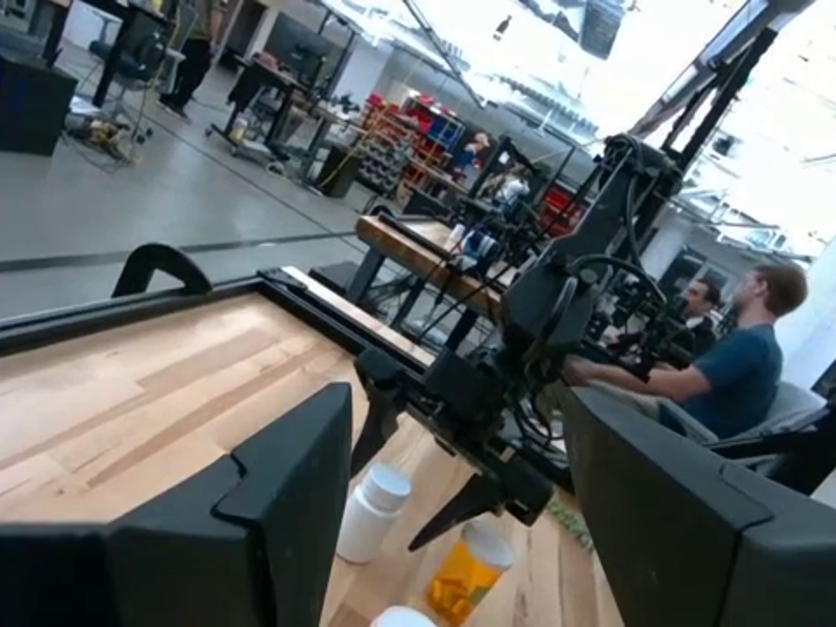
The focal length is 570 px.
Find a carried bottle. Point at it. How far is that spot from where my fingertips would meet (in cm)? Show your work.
Where the fingertips would meet: at (467, 417), depth ≈ 11.0 cm
Carried bottle: at (382, 493), depth ≈ 42.5 cm
Forward = object depth − fingertip depth = 42.5 − 11.0 = 31.5 cm
Right of the fingertips ≈ -3.4 cm
Down from the fingertips ≈ 11.3 cm
Straight-line distance = √(forward² + right² + down²) = √(31.5² + (-3.4)² + 11.3²) = 33.6 cm
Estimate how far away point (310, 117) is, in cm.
531.0
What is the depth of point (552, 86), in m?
5.006
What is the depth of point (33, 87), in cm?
324.7
